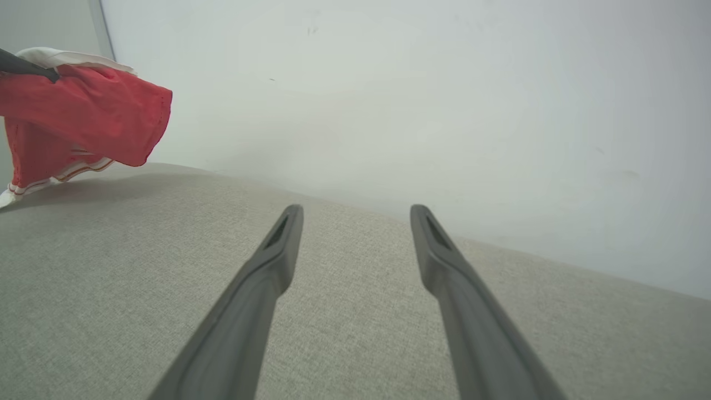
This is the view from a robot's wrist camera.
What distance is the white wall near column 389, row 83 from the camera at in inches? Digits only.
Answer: 19.2
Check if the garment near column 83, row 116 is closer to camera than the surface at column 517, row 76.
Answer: Yes.
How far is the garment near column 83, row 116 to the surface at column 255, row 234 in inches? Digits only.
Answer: 10.0
